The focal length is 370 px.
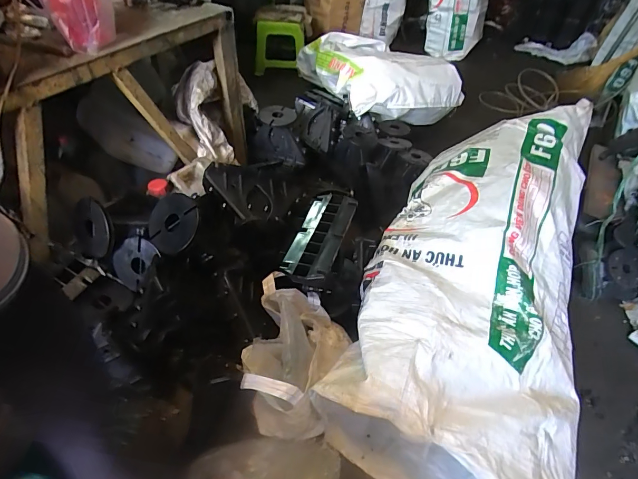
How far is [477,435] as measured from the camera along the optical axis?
1.609 ft

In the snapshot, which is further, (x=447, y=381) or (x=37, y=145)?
(x=37, y=145)

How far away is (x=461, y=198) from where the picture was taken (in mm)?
832

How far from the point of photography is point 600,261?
40.40 inches

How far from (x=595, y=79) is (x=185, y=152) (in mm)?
2142

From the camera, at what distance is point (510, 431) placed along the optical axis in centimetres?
51.5

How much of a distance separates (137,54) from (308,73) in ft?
4.146

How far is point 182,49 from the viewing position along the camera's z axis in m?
1.433

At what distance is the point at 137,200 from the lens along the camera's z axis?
846mm

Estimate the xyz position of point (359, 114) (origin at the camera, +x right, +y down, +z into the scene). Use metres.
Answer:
(0.150, -0.463, 1.376)

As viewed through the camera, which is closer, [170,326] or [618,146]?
[170,326]

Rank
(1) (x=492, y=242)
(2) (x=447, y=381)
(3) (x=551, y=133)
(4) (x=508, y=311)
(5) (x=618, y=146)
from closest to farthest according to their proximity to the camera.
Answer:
(2) (x=447, y=381), (4) (x=508, y=311), (1) (x=492, y=242), (3) (x=551, y=133), (5) (x=618, y=146)

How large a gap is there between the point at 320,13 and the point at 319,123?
1.631 metres

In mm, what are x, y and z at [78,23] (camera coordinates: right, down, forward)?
(-450, -403, 692)

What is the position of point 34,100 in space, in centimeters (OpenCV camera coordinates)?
(-47.8, -23.3, 62.2)

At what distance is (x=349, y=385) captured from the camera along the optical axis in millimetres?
524

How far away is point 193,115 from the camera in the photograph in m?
1.002

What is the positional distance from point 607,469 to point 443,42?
2.482 meters

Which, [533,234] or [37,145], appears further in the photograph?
[533,234]

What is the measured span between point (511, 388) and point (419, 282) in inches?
8.54

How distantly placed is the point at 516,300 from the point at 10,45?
1.060 meters

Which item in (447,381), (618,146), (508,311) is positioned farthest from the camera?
(618,146)

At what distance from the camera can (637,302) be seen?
0.981 metres
